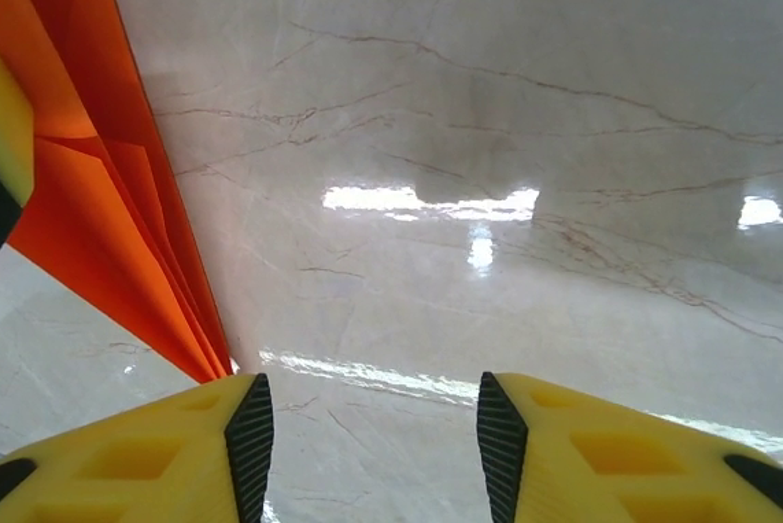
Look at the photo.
> remaining end effector advance to the layered folds at (x=70, y=180) (centimetres)?
5.2 cm
> What lateral offset separates the layered folds at (x=70, y=180) from the gripper's fingertips (centimetres)?
7.4 cm left
> quick one: wrist camera frame, up or down for the fingers to point at the layered folds at (x=70, y=180)
Up
